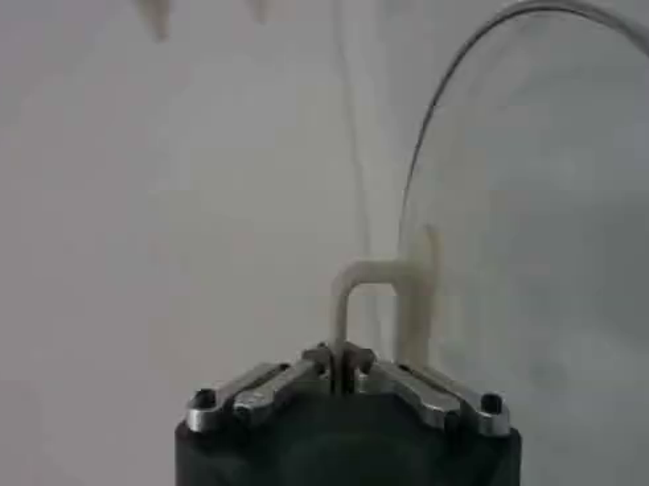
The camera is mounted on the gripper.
Please tell me the depth of point (x=243, y=36) as seen from the camera.
A) 103 cm B) 55 cm
B)
I'd like to know which is nearer the camera: point (x=237, y=29) or point (x=339, y=358).
A) point (x=237, y=29) B) point (x=339, y=358)
B)
Is point (x=109, y=354) less than 40 cm away from where the picture was taken?
A) No B) Yes
A)
